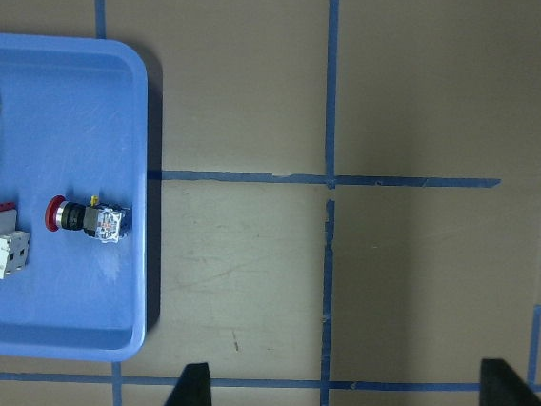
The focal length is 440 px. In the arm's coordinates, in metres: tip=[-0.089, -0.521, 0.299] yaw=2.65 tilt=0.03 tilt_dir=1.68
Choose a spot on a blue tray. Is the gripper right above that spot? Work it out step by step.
Blue tray: at (72, 92)
Spot straight below the gripper: (316, 223)
Gap right in the image ≈ -0.250 m
Gap up in the image ≈ 0.144 m
Image right, in the arm's axes = (cos(yaw), sin(yaw)) = (cos(2.65), sin(2.65)) = (-0.882, 0.472)
Image up, in the arm's axes = (-sin(yaw), cos(yaw)) = (-0.472, -0.882)
Move = gap right × image right + gap up × image up = -0.250 × (-0.882, 0.472) + 0.144 × (-0.472, -0.882) = (0.153, -0.245) m
Goal = tip + move = (-0.089, -0.521) + (0.153, -0.245) = (0.064, -0.766) m
Length of the move = √(0.153² + (-0.245)²) = 0.289 m
Lined up (within 0.02 m)? 0.289 ≥ 0.02, so no
